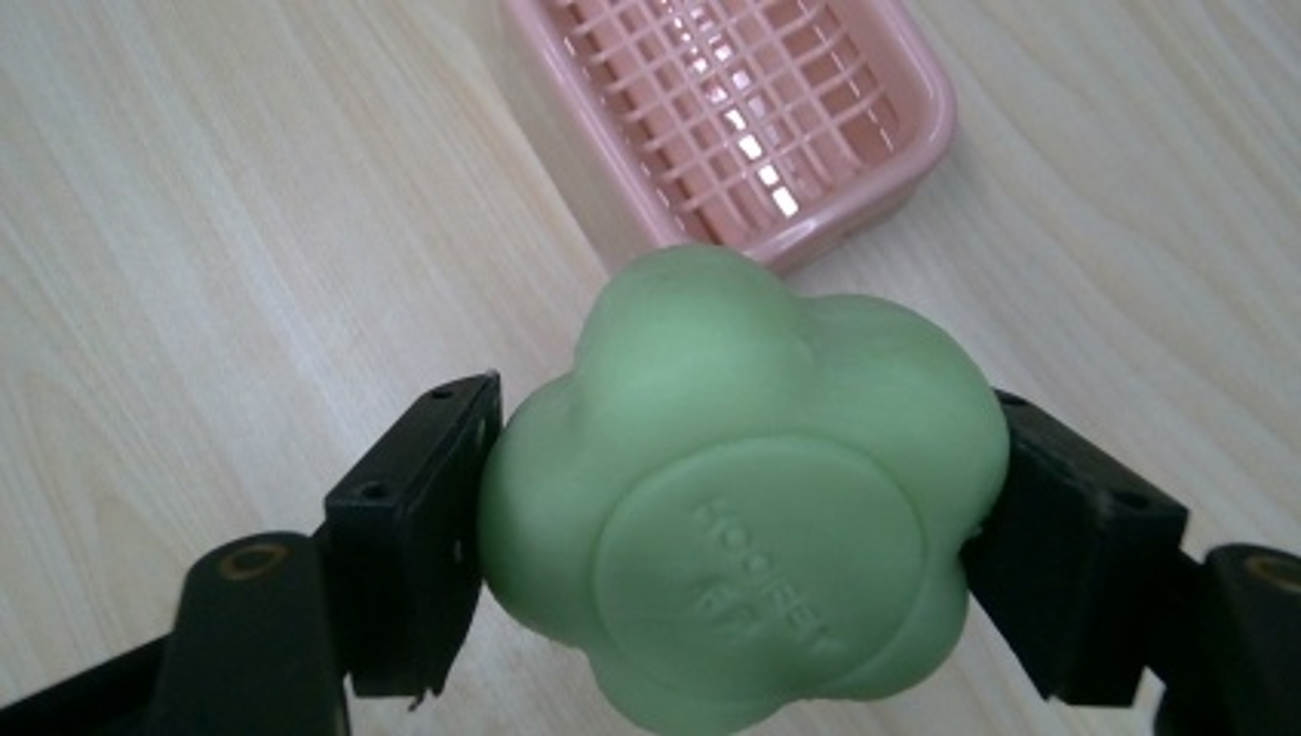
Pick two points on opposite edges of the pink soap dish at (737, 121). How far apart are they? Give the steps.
Actual span: about 11.6 cm
Edges: (529, 134), (949, 134)
Span in the image = 949 - 529 = 420 px
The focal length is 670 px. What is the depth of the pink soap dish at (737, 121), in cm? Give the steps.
Distance from the camera = focal length * actual span / span in the image = 670 * 11.6 / 420 = 18.5 cm
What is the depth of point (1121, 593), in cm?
6.7
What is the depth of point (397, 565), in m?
0.067
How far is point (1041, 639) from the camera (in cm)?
7.4
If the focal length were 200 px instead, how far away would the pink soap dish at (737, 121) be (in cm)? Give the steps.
Distance from the camera = focal length * actual span / span in the image = 200 * 11.6 / 420 = 5.5 cm
